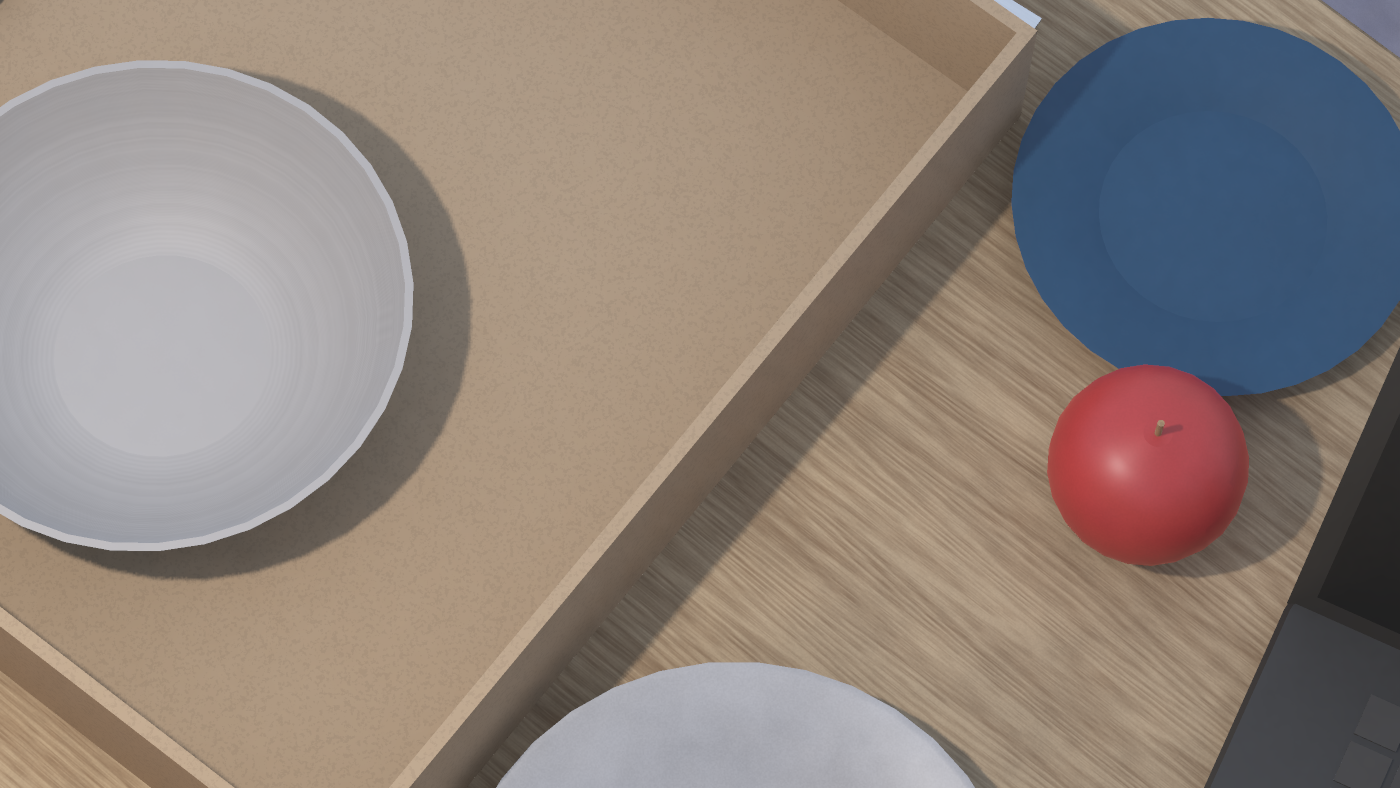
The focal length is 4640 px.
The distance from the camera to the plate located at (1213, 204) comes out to 1.72 metres.
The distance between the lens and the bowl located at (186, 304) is 1.70 metres.
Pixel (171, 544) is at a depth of 1.61 metres.
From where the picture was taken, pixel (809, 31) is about 1.75 metres away.
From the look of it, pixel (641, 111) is 1.73 metres from the camera.
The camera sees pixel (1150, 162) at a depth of 1.73 metres.
